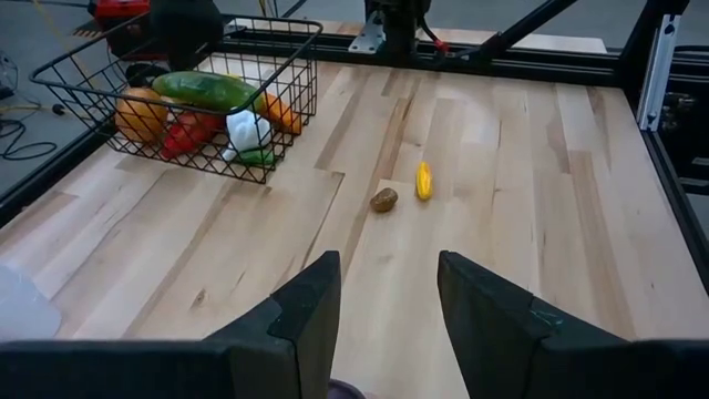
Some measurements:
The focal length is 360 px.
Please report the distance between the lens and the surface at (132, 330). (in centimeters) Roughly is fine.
approx. 32cm
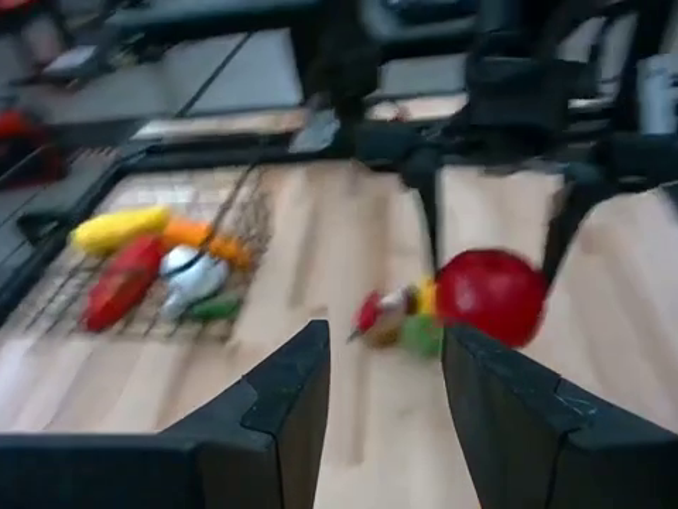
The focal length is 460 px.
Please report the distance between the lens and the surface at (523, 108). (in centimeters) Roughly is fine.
approx. 25cm
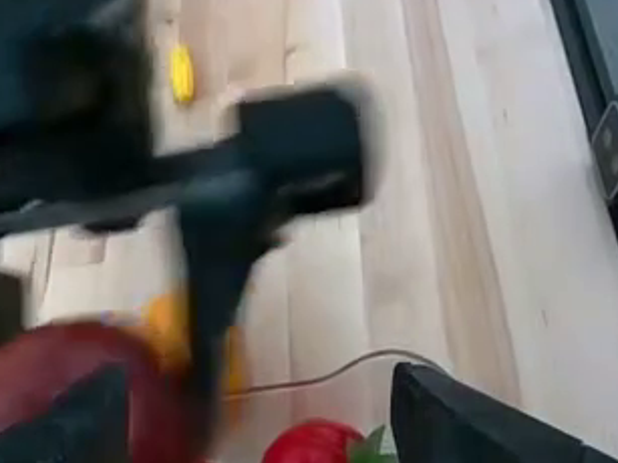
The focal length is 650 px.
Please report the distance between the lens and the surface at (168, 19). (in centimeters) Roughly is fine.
approx. 56cm
